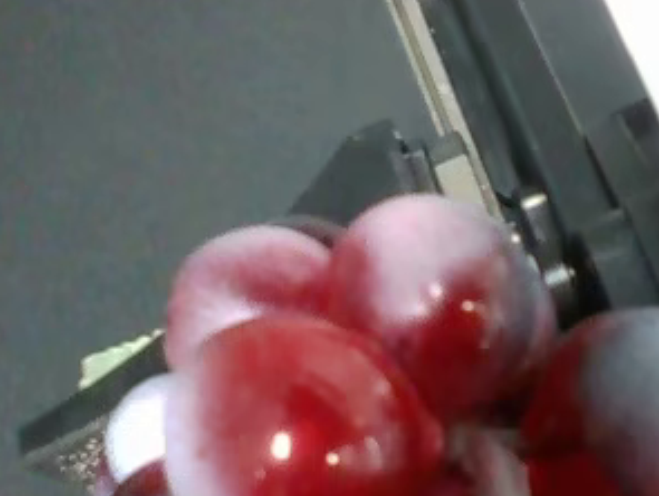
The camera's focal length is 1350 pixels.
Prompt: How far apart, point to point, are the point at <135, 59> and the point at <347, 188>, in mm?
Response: about 336 millimeters

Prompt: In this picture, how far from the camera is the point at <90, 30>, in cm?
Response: about 51.2 centimeters

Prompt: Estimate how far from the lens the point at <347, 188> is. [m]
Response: about 0.190 meters

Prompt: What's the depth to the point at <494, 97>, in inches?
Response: about 7.9 inches

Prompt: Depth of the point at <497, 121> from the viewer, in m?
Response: about 0.201 meters

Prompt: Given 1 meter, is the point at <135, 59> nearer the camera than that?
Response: yes

